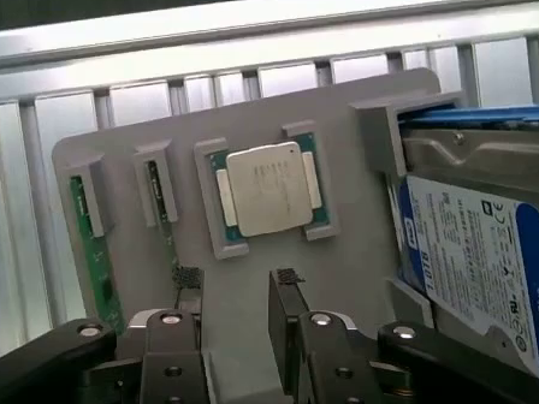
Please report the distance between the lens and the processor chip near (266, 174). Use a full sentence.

The camera sees the processor chip near (266, 174) at a depth of 23.6cm.

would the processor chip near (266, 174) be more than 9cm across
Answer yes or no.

No.

